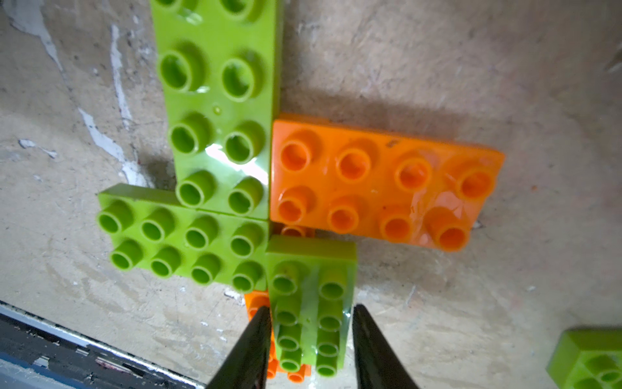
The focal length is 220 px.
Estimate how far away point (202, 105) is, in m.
0.062
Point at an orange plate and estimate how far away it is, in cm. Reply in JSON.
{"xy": [400, 189], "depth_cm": 6.4}
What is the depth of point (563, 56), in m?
0.064
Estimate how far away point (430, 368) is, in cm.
12.7
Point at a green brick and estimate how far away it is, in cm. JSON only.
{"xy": [219, 39], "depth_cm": 5.5}
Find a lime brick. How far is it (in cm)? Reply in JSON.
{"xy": [309, 266], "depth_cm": 7.6}
